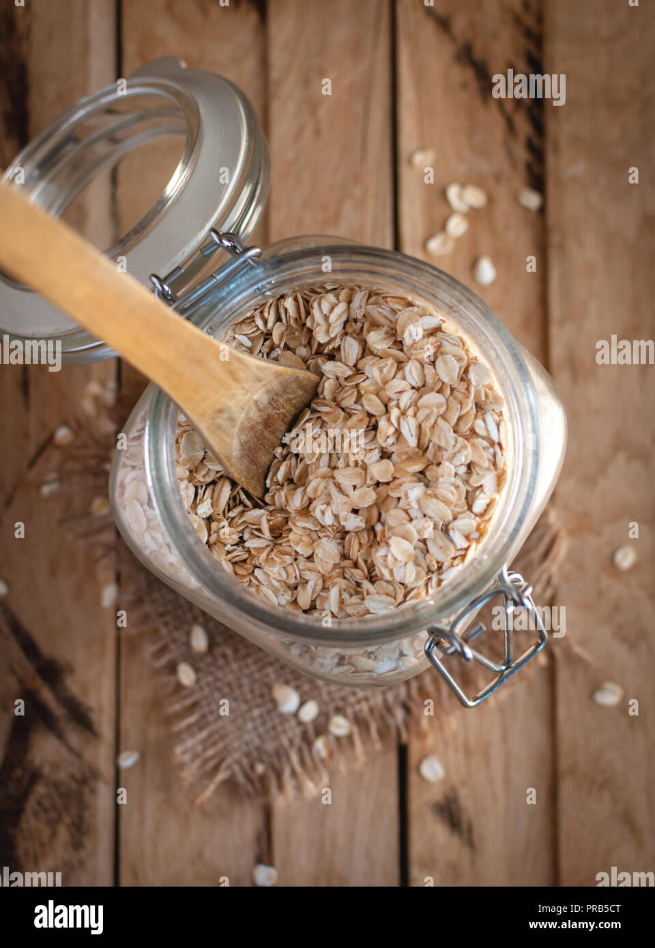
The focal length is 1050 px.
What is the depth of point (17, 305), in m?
0.313
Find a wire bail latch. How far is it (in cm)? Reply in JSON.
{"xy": [469, 634], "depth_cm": 30.0}
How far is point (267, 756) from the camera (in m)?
0.374
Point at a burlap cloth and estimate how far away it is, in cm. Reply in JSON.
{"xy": [253, 670], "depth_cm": 37.4}
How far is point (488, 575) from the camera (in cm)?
27.3
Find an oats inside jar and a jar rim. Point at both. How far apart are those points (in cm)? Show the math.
Oats inside jar: at (358, 458), depth ≈ 28.8 cm
Jar rim: at (506, 382), depth ≈ 28.5 cm
Difference in the image plane ≈ 4.5 cm
Depth difference = 28.8 − 28.5 = 0.3 cm
Straight-line distance = √(difference in the image plane² + depth difference²) = √(4.5² + 0.3²) = 4.5 cm
